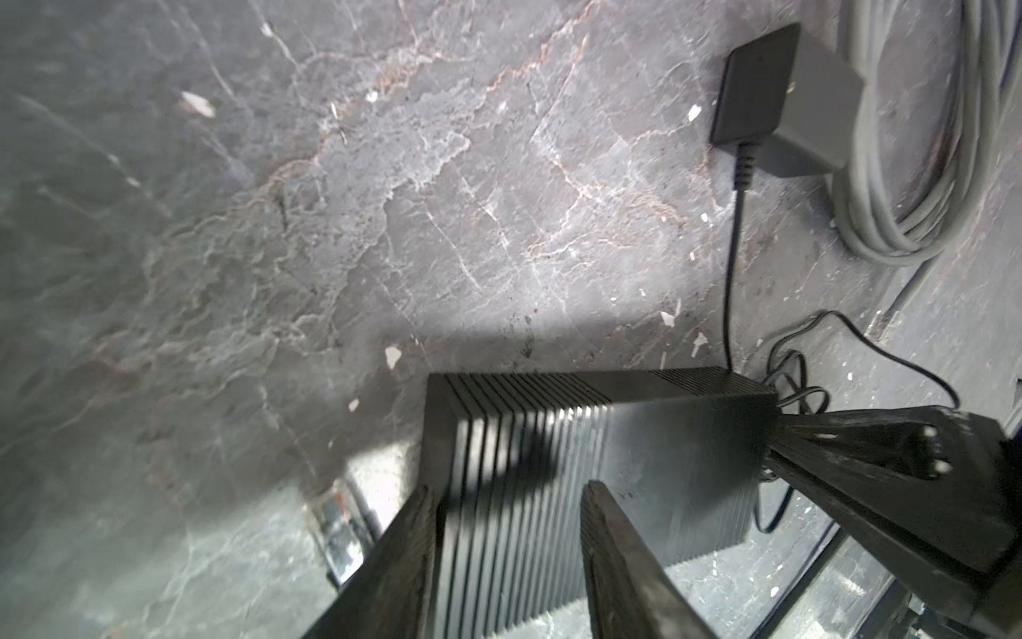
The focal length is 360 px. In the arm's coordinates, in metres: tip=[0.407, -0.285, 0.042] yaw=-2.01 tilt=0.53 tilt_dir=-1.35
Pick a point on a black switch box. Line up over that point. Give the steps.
Black switch box: pixel (789, 87)
Going straight down, the gripper lands at: (500, 501)
Gap right in the picture ~ 0.106 m
Gap up in the picture ~ 0.113 m
Picture right, in the arm's axes = (cos(yaw), sin(yaw)) = (cos(-2.01), sin(-2.01)) = (-0.425, -0.905)
Picture up, in the arm's axes = (-sin(yaw), cos(yaw)) = (0.905, -0.425)
Move = gap right * picture right + gap up * picture up = 0.106 * (-0.425, -0.905) + 0.113 * (0.905, -0.425) = (0.057, -0.144) m
Goal = tip + move = (0.407, -0.285) + (0.057, -0.144) = (0.464, -0.429) m
Length of the move = sqrt(0.057**2 + (-0.144)**2) = 0.155 m
Lined up before moving (within 0.02 m)? 0.155 >= 0.02, so no
